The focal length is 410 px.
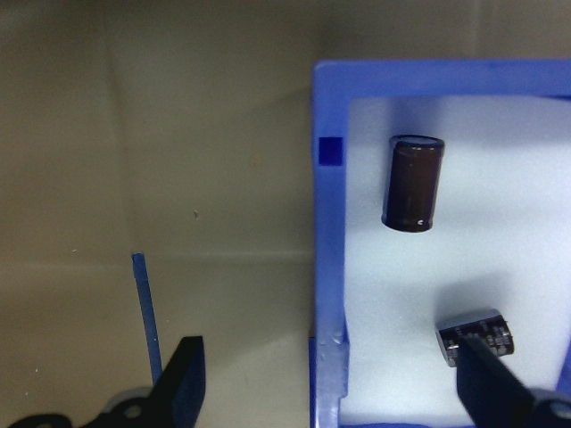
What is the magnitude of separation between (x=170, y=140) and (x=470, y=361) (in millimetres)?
228

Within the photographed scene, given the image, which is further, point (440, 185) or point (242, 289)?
point (242, 289)

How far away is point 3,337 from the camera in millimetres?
343

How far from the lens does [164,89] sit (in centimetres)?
27.2

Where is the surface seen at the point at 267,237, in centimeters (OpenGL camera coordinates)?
(-1.6, -1.7, -30.4)

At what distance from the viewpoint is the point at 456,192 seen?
287 mm

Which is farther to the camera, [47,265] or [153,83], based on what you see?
[47,265]

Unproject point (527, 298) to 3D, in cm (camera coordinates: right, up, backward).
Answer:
(17.9, -6.3, -31.0)

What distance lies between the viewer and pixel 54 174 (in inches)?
11.55

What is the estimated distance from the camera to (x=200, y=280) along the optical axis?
31.8cm

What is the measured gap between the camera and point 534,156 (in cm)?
27.5

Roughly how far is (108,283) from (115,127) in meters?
0.12

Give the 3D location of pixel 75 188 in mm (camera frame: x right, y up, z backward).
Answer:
(-154, 19, -296)

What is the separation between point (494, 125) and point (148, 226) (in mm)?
250

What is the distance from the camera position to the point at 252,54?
26.3cm

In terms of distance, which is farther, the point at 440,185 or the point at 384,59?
the point at 440,185

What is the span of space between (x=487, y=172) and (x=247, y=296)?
0.20m

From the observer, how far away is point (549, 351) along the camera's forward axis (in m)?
0.33

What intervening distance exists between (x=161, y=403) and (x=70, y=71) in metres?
0.24

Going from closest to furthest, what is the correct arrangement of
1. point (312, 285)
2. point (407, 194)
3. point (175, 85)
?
point (407, 194) → point (175, 85) → point (312, 285)

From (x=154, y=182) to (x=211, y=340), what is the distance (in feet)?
0.45

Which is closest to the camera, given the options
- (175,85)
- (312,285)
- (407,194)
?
(407,194)

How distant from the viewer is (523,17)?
0.25 meters
